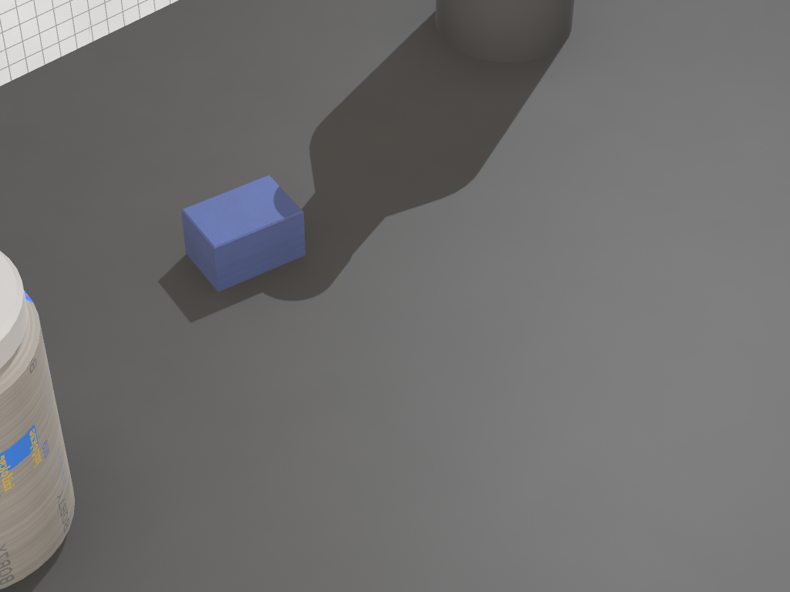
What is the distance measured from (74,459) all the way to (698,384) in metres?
0.269

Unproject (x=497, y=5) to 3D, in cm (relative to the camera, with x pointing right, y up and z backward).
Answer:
(5.4, 15.3, -85.4)

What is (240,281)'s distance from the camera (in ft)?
2.460

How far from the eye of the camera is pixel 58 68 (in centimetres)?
87.1

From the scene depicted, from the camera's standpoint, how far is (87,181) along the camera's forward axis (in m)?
0.803

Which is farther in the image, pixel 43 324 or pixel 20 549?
pixel 43 324

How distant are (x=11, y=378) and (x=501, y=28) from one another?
0.394 metres

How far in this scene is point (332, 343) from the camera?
2.374 ft

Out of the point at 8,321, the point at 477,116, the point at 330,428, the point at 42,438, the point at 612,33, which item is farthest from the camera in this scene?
the point at 612,33

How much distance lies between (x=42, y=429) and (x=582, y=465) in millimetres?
223

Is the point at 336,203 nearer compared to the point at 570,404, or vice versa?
the point at 570,404

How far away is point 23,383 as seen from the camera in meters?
0.569

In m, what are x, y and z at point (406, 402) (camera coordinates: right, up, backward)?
(0.005, -0.046, -0.698)

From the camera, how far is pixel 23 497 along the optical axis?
59.7 cm

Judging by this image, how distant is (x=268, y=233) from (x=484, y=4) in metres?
0.199

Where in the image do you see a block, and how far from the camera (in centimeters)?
(244, 233), 73.4 centimeters

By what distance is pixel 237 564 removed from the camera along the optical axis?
0.636m

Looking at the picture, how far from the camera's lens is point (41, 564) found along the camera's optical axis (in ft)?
2.056
